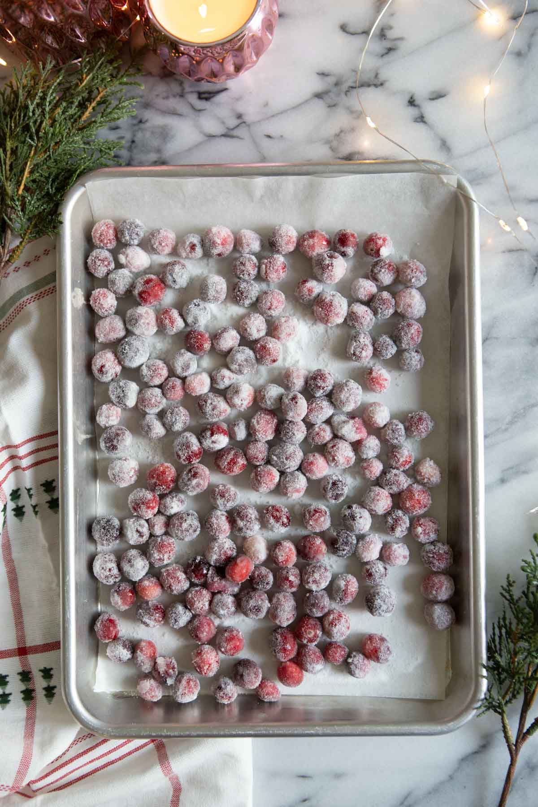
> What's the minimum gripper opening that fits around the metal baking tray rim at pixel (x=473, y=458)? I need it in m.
0.241 m
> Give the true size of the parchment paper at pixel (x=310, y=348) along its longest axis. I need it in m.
0.305 m
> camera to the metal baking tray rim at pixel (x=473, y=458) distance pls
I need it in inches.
20.3 in
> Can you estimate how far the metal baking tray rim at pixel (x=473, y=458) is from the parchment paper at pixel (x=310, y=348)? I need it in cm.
11.5 cm
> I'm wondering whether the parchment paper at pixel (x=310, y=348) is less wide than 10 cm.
no
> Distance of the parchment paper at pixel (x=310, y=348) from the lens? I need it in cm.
54.0 cm
